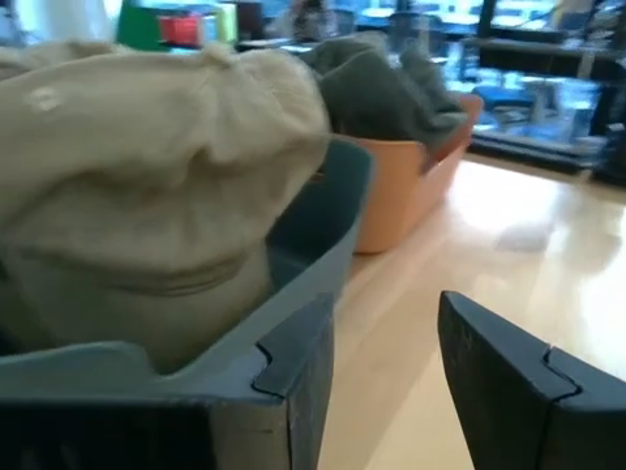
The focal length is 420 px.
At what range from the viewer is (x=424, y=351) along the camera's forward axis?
0.296m

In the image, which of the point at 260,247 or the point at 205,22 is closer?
the point at 260,247

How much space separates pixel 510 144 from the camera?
0.715 metres

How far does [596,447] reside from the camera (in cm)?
5.0

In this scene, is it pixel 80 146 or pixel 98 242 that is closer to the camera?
pixel 80 146

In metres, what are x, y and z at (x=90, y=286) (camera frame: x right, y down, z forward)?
(-0.104, 0.024, 0.202)

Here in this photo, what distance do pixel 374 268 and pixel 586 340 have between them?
0.180 meters

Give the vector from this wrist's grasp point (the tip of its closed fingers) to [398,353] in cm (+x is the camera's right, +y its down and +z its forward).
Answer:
(4.4, 6.3, 18.5)

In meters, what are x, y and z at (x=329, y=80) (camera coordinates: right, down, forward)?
(0.015, -0.134, 0.366)

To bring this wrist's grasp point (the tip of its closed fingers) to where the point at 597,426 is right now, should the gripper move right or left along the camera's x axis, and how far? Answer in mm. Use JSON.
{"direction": "right", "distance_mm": 19}

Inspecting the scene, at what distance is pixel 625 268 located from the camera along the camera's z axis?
0.407m

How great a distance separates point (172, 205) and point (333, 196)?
176mm

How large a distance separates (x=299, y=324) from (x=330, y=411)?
18.5 cm

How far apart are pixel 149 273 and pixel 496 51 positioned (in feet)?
3.687

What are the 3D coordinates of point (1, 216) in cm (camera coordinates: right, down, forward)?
(-12.0, -0.7, 16.8)

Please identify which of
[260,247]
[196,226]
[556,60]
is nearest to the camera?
[196,226]

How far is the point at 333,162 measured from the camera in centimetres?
34.6

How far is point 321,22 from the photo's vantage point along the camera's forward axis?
2612 millimetres

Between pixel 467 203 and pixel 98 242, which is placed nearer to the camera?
pixel 98 242

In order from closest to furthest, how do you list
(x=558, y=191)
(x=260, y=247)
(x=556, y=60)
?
1. (x=260, y=247)
2. (x=558, y=191)
3. (x=556, y=60)

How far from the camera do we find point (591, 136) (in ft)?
2.558

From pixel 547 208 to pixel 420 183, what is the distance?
0.245 m

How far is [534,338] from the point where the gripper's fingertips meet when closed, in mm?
41

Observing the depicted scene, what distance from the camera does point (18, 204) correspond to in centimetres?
16.6

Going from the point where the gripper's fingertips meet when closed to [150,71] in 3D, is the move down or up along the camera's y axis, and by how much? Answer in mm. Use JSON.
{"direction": "up", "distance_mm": 87}

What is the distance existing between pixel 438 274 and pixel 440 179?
0.125m

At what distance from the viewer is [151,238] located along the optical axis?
0.197 m
